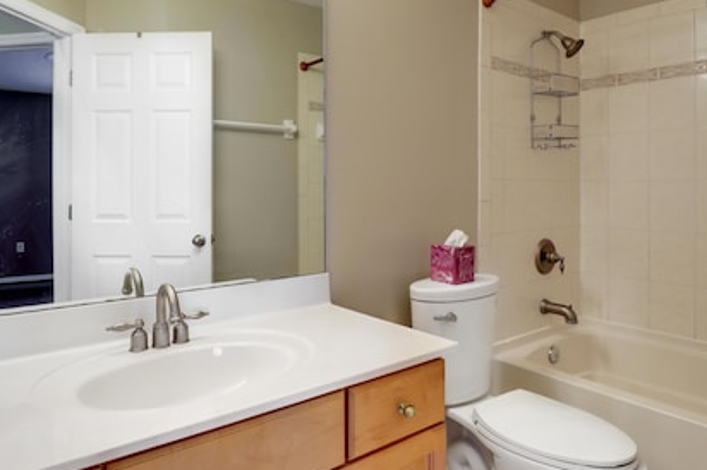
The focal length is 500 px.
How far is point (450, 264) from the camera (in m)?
1.730
